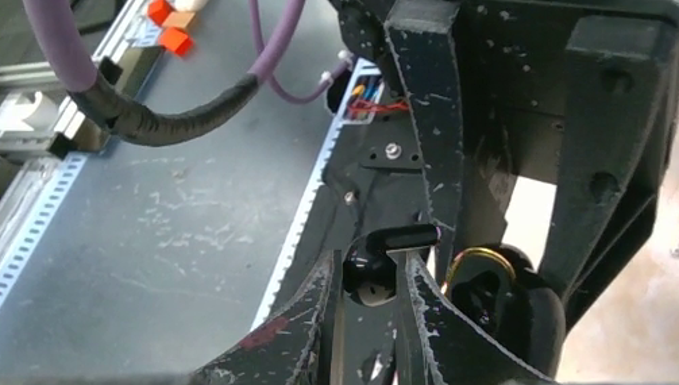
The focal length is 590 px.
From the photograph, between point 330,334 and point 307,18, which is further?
point 307,18

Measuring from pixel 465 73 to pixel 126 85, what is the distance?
2.217 ft

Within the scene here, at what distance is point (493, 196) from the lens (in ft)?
0.650

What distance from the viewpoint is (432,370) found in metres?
0.077

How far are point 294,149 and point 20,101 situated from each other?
0.514 m

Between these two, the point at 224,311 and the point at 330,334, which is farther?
the point at 224,311

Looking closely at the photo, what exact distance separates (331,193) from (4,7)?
3905 mm

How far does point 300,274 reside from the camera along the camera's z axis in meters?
0.482

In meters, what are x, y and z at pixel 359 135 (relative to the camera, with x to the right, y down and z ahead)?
(0.020, -0.051, 0.527)

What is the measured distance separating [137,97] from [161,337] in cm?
34.5

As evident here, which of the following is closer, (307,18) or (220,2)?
(307,18)

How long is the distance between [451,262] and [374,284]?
45 millimetres

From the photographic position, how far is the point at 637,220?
0.191m

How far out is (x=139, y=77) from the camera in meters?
0.764

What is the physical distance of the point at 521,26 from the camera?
14.8cm

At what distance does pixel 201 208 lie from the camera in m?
0.584

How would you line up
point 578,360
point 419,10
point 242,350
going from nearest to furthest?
point 242,350, point 419,10, point 578,360

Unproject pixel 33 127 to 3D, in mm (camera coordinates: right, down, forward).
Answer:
(-409, -87, 818)

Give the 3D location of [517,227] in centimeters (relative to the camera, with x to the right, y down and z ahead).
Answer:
(13.0, 2.5, 41.4)

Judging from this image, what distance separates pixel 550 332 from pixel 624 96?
0.063 meters

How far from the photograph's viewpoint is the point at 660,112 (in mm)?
147

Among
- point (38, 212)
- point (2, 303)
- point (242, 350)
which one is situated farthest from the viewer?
point (38, 212)

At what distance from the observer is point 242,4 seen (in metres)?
0.745
